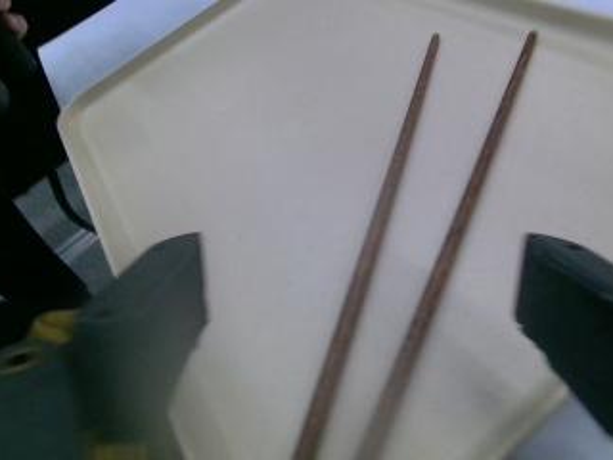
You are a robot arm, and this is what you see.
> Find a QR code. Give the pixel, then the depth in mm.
There isn't a QR code in this view.
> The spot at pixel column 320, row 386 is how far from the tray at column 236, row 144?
158 millimetres.
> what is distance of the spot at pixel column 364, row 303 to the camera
168 millimetres.
